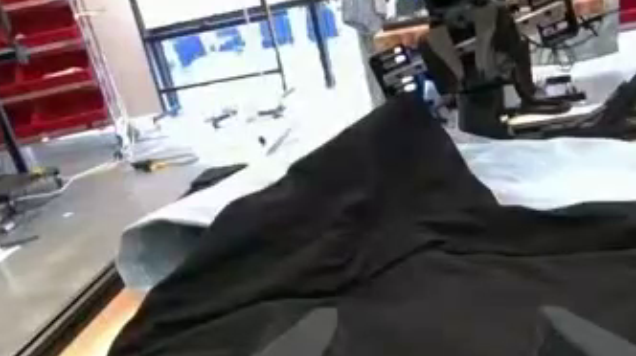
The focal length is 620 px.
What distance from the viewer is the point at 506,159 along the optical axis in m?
0.625

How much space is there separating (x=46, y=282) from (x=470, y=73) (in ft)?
10.487

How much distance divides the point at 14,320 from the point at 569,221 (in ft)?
9.762

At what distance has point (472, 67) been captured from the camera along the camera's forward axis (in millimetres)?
563

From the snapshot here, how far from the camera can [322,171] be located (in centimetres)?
55.2

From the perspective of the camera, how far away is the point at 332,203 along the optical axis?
0.536m

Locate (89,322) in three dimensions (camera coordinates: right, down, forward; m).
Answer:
(-0.203, 0.131, 0.572)

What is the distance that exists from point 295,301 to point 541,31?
1.058ft

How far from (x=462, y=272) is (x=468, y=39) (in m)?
0.229

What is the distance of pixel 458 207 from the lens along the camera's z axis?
0.522 metres

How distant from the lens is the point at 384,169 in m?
0.549

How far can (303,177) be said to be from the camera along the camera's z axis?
0.553 m

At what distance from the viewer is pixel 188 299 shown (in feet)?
1.624

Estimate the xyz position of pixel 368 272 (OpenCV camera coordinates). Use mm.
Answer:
(41, 76, 488)

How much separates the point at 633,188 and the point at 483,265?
0.582 feet

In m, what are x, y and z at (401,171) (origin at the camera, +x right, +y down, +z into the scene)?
(0.075, -0.005, 0.548)

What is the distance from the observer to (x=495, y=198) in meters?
0.525
